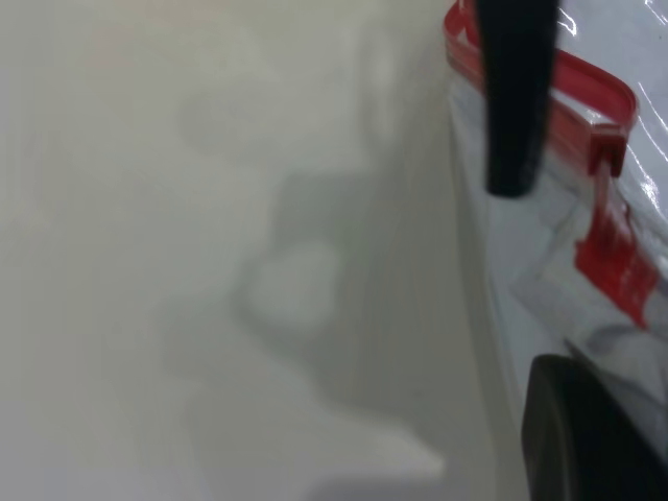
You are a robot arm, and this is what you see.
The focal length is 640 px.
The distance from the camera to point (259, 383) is 236 millimetres.
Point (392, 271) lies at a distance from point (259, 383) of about 66 millimetres.
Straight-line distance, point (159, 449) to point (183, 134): 130 millimetres.
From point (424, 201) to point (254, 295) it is 77 millimetres.
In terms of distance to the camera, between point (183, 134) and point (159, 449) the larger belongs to point (183, 134).
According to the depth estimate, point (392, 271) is 247 millimetres from the camera.
